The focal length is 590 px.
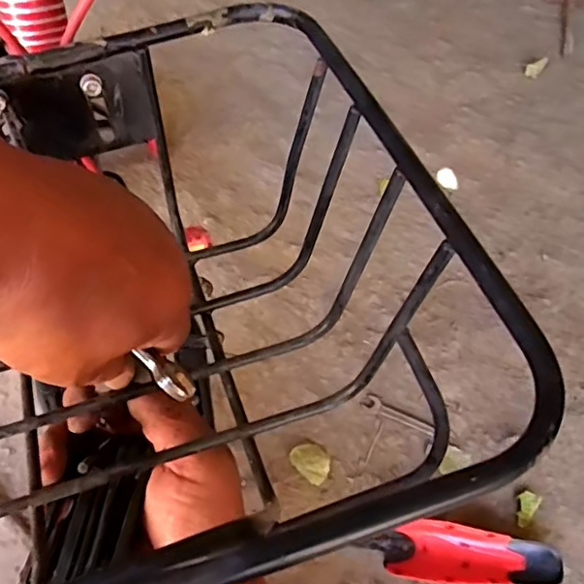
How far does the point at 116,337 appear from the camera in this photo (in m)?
0.216

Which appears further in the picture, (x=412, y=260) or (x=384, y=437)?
(x=412, y=260)

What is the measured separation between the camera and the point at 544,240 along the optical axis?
3.994 ft

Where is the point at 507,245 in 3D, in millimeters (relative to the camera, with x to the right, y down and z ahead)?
(421, -90, 1178)

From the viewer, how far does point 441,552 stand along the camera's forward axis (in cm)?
83.4

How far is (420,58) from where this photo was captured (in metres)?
1.501

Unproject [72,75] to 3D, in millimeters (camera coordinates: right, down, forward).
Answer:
(-103, -102, 274)

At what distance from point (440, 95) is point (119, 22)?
81.0 cm

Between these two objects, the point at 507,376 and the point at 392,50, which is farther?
the point at 392,50

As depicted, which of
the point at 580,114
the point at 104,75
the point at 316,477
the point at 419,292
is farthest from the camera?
the point at 580,114

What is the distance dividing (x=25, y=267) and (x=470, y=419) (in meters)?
0.862

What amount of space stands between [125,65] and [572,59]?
158.1cm

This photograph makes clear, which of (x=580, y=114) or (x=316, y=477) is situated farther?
(x=580, y=114)

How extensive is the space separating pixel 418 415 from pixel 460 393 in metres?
0.085

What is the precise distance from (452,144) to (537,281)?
0.381 metres

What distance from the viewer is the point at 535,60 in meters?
1.501

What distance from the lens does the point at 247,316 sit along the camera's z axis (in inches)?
41.14

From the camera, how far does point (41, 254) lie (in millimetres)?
177

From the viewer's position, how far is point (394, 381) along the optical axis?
39.72 inches

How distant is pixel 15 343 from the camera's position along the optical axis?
199 mm

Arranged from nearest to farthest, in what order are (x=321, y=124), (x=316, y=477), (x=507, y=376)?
(x=316, y=477) < (x=507, y=376) < (x=321, y=124)

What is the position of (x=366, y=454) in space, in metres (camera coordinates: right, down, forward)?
(0.113, 0.248, 0.908)

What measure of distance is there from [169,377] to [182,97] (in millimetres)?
1218
